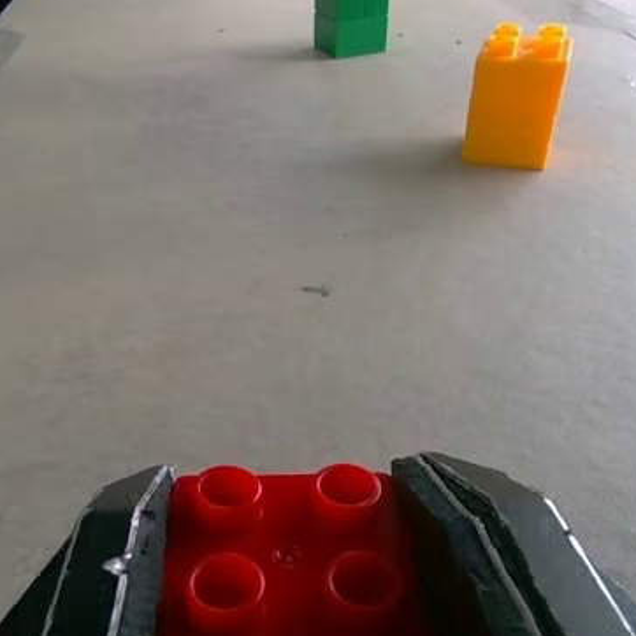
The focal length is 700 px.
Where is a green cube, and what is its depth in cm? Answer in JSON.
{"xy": [361, 37], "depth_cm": 35.4}
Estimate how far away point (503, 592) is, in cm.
6.3
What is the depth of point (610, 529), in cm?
12.9
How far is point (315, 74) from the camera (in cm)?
33.8
